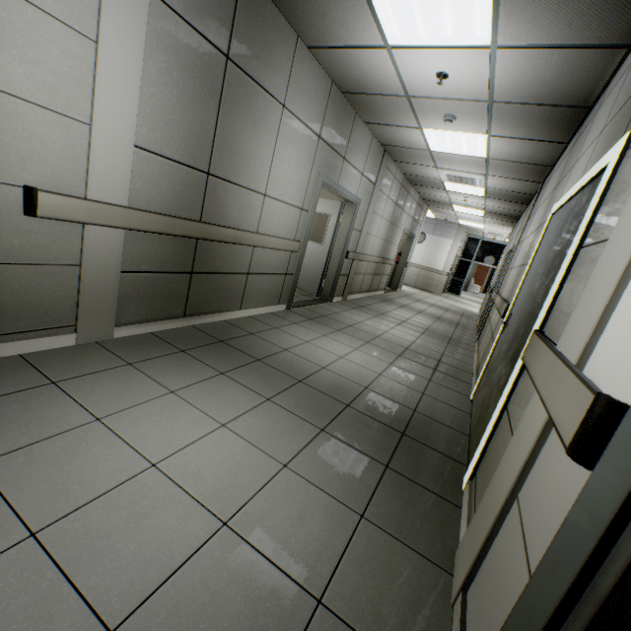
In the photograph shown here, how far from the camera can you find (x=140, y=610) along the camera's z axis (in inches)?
41.8

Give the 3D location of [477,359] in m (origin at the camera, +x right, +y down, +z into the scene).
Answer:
(2.57, 0.70, 5.00)

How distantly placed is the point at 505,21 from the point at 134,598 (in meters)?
4.19

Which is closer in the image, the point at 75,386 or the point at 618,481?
the point at 618,481

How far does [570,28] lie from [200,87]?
2959mm

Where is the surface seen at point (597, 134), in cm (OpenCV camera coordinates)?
(221, -141, 246)

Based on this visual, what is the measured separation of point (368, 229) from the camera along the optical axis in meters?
7.33

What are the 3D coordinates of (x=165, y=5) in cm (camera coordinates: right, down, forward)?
(-109, -224, 228)

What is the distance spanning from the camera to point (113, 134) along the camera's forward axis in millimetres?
2258

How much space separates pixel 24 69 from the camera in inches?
70.5

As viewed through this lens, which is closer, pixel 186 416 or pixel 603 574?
pixel 603 574

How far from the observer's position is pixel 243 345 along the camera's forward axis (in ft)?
11.1

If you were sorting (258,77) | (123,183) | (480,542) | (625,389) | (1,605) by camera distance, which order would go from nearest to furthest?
(625,389)
(1,605)
(480,542)
(123,183)
(258,77)

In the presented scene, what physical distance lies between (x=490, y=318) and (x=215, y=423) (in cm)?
524

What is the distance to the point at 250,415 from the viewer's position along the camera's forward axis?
88.6 inches

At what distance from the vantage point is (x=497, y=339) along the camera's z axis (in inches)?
133

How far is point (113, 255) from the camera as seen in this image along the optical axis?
2549 millimetres

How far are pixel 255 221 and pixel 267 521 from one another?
3272 mm

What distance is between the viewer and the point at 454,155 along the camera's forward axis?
5.75 meters

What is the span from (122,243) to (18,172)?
29.7 inches

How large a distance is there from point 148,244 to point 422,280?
14229mm

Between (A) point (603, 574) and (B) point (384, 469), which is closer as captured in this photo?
(A) point (603, 574)

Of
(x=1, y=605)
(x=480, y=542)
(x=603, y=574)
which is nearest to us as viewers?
(x=603, y=574)
